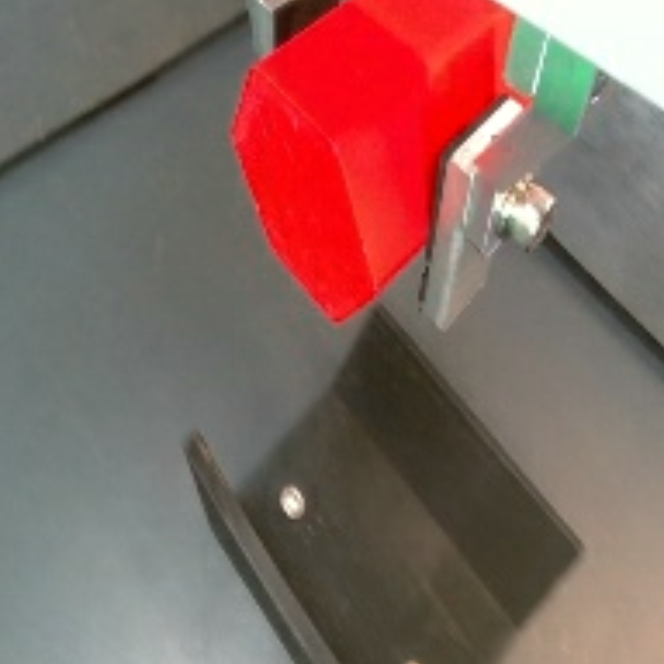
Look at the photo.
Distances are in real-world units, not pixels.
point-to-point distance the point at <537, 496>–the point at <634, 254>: 0.14 meters
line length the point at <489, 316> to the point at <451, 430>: 0.08 meters
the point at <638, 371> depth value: 0.30 meters
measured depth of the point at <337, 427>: 0.27 meters
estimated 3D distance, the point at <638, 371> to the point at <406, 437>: 0.14 meters
